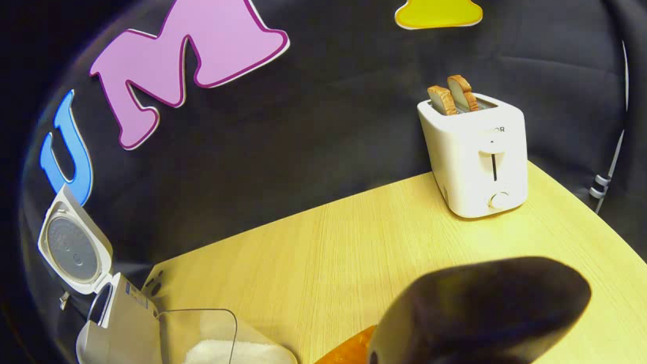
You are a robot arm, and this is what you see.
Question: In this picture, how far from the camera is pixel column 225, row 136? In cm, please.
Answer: Roughly 42.4 centimetres.

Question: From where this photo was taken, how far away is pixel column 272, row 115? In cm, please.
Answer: Close to 41.2 centimetres.

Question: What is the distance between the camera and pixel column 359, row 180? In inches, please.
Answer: It's about 20.2 inches away.

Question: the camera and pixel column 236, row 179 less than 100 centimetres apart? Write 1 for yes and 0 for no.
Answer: 1

